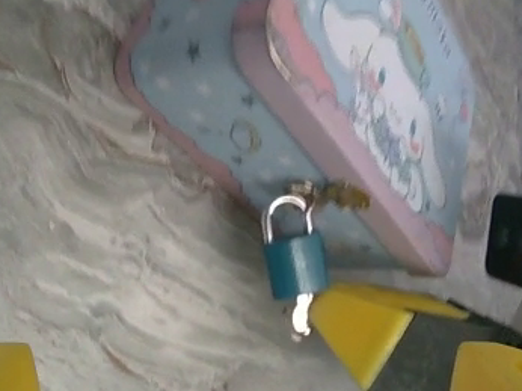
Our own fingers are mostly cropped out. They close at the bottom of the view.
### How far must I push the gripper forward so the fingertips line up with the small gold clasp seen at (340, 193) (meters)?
0.13 m more.

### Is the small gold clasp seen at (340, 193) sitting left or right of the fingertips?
Confirmed: right.

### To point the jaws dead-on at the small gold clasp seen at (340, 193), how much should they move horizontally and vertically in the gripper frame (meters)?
The gripper should go 0.04 m right and 0.04 m down.

